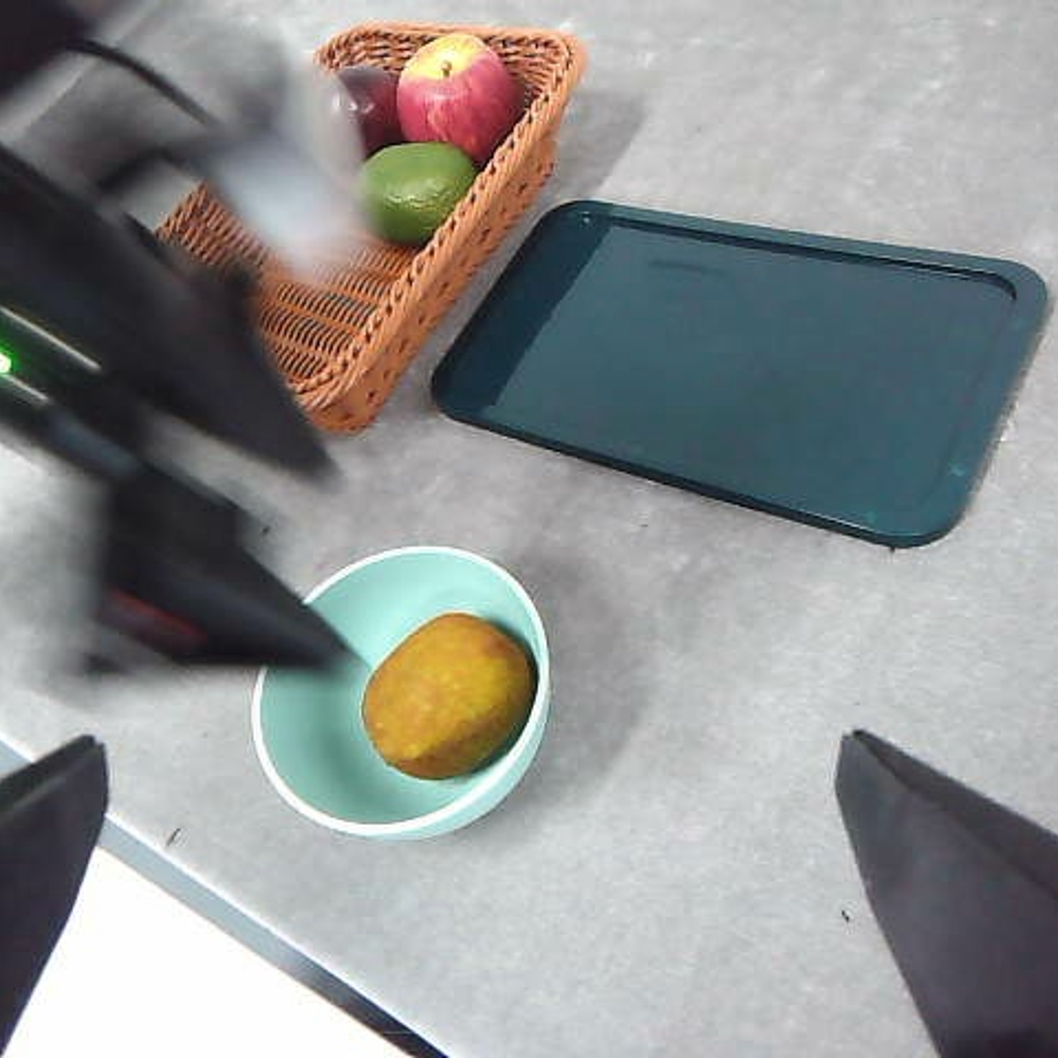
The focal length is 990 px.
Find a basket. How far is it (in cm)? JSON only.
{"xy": [375, 245], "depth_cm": 60.8}
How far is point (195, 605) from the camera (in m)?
0.250
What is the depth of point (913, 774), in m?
0.107
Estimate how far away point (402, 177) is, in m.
0.556
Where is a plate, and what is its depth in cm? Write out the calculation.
Pixel: (746, 366)
Opposite edges: (498, 279), (1002, 419)
Apparent span = √((1002 - 498)² + (419 - 279)²) = 523 px
Actual span ≈ 27.0 cm
Distance from the camera = focal length · actual span / apparent span = 990 · 27.0 / 523 = 51.1 cm
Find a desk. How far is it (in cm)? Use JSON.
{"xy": [807, 728], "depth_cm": 38.2}
